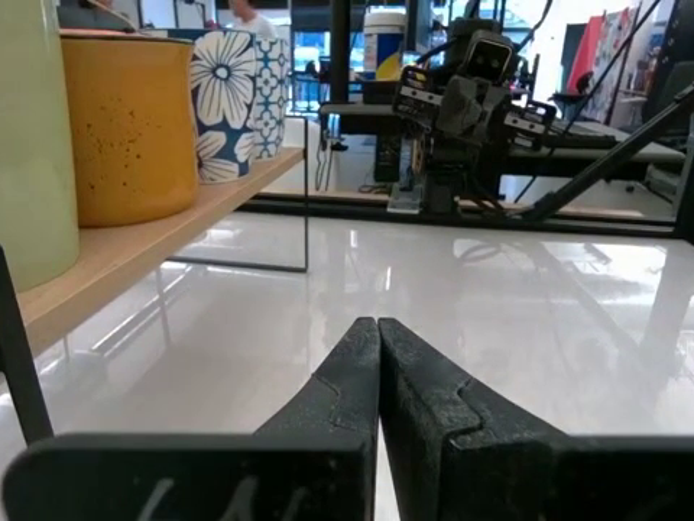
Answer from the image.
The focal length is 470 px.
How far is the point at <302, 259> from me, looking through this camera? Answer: ~0.617 metres.
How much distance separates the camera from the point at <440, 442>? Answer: ~0.061 metres.
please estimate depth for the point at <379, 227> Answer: ~0.743 metres.
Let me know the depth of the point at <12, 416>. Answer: ~0.334 metres.
